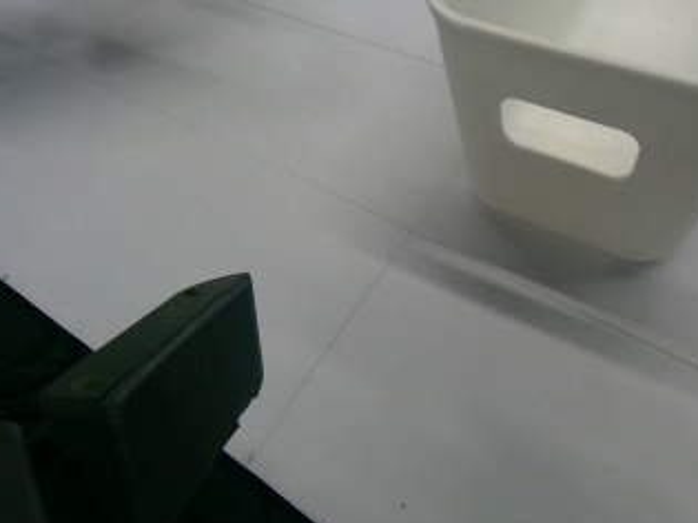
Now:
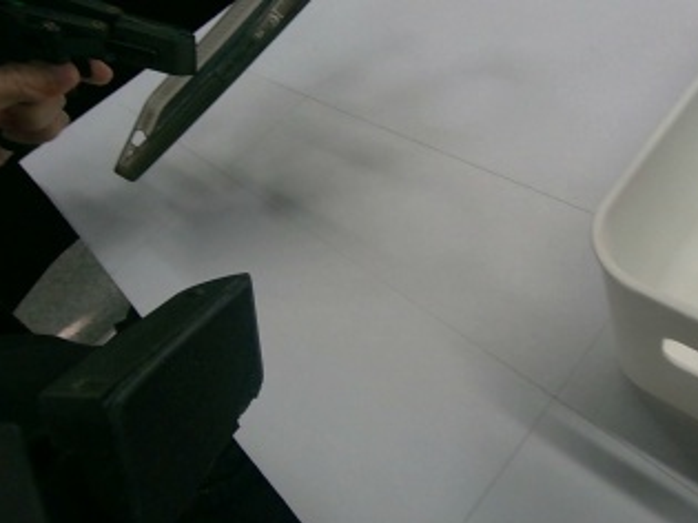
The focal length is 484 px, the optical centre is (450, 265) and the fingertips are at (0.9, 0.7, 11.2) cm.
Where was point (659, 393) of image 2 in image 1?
[508, 206]
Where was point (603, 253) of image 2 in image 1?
[436, 1]
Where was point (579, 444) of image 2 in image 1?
[437, 268]
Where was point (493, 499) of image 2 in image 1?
[352, 329]
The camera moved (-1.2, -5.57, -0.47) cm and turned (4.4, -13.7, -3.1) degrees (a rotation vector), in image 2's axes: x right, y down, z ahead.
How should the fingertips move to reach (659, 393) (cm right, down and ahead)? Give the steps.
Match in image 1: (508, 206)
Lens distortion: small
Without the rotation = (508, 206) rotated by (-4.4, 13.7, 3.1) degrees = (633, 248)
Disparity in y = 248 − 393 = -145 px
Pixels from centre = 248 − 265 = -17 px
Depth = (focal length × move down − pixels from centre × move ahead) / disparity = (484 × (-5.57) − (-17) × (-0.47)) / (-145) = (-2695.88 − 7.99) / (-145) = -2703.87 / (-145) = 18.6 cm
Right of the camera = (x − centre x) × depth / focal length = (659 − 450) × 18.6 / 484 = 8.0 cm
Down from the camera = (y − centre y) × depth / focal length = (393 − 265) × 18.6 / 484 = 4.9 cm
From the fingertips = (right, down, depth) − fingertips = (8.0, 4.9, 18.6) − (0.9, 0.7, 11.2) = (7.1, 4.2, 7.4) cm
Between the fingers? no
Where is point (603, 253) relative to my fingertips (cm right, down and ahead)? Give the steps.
Match in image 1: (436, 1)
Lens distortion: small
Without the rotation = (436, 1) rotated by (-4.4, 13.7, 3.1) degrees = (565, 44)
Disparity in y = 44 − 253 = -209 px
Pixels from centre = 44 − 265 = -221 px
Depth = (focal length × move down − pixels from centre × move ahead) / disparity = (484 × (-5.57) − (-221) × (-0.47)) / (-209) = (-2695.88 − 103.87) / (-209) = -2799.75 / (-209) = 13.4 cm
Right of the camera = (x − centre x) × depth / focal length = (603 − 450) × 13.4 / 484 = 4.2 cm
Down from the camera = (y − centre y) × depth / focal length = (253 − 265) × 13.4 / 484 = -0.3 cm
From the fingertips = (right, down, depth) − fingertips = (4.2, -0.3, 13.4) − (0.9, 0.7, 11.2) = (3.3, -1.0, 2.2) cm
Between the fingers? no
